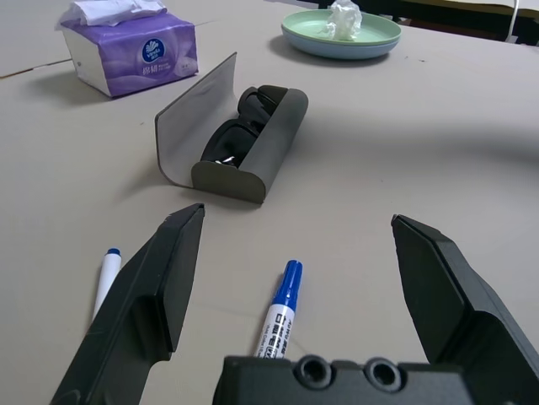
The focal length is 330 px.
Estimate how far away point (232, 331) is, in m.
0.18
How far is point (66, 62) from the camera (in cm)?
45.0
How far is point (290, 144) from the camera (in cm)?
31.1
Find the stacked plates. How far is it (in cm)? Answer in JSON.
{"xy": [337, 50], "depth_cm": 47.9}
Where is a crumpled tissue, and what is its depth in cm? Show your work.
Location: (344, 17)
Endpoints: (329, 17), (360, 24)
Apparent size = sqrt((360 - 329)^2 + (24 - 17)^2) = 32 px
Physical size ≈ 5.1 cm
Distance from the camera = focal length * physical size / apparent size = 330 * 5.1 / 32 = 52.6 cm
